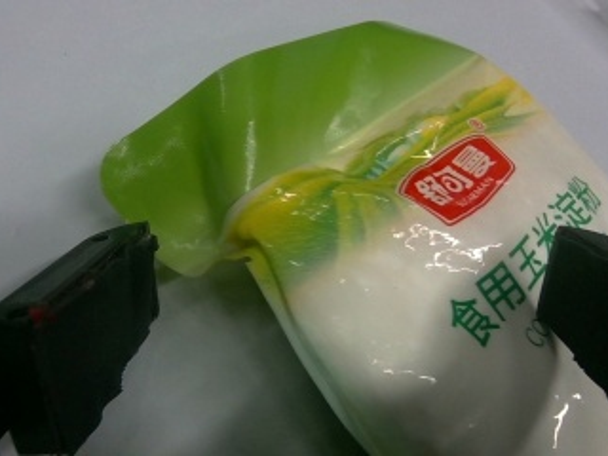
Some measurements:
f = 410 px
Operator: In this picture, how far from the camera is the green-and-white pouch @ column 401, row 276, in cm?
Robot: 8.3 cm
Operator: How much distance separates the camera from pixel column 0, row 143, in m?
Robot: 0.105 m
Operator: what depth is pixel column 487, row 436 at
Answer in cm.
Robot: 7.6 cm
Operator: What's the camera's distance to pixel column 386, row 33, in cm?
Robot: 12.7 cm
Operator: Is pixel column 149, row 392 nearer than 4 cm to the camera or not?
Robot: no
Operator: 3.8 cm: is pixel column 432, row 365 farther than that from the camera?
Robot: yes
